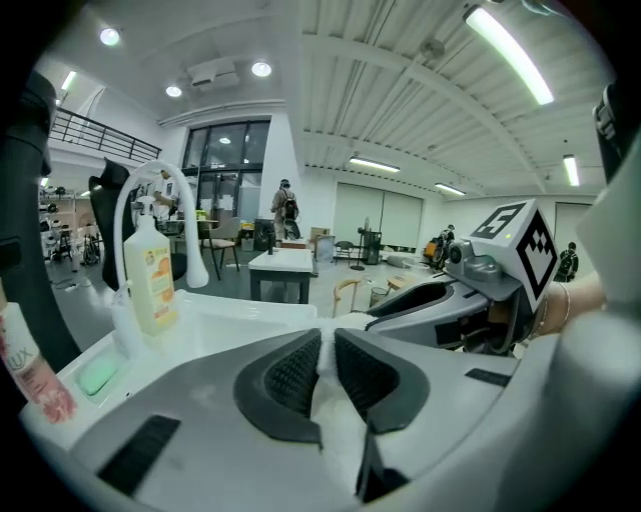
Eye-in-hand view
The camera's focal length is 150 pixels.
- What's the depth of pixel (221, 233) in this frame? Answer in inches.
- Roughly 63.1 in from the viewpoint.
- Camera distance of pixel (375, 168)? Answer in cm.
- Depth: 397.4 cm.
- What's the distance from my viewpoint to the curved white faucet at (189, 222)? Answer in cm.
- It's about 15.1 cm away.
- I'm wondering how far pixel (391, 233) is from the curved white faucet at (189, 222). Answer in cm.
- Somewhere around 577.5 cm.
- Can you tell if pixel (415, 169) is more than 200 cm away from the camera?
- Yes
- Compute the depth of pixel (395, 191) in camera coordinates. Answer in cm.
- I'd estimate 482.2 cm.
